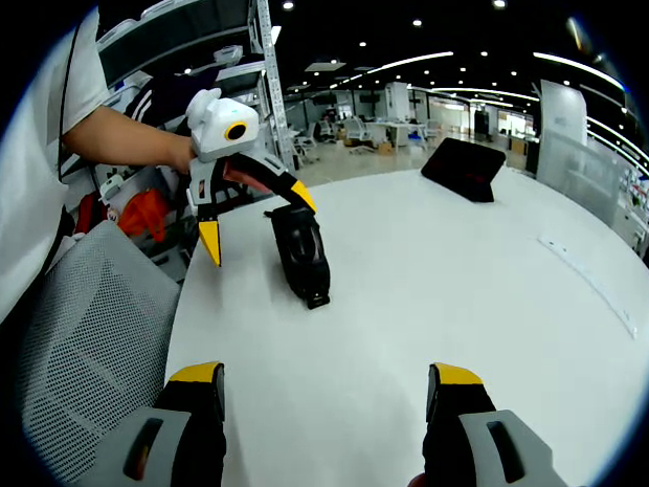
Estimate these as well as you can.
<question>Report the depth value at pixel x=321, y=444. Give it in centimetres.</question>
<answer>About 10.7cm</answer>
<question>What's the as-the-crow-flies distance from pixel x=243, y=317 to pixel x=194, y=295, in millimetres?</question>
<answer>About 100mm</answer>
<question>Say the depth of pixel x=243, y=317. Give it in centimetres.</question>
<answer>About 22.1cm</answer>
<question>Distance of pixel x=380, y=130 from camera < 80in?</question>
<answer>No</answer>
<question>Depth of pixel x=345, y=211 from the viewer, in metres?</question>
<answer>About 0.404m</answer>
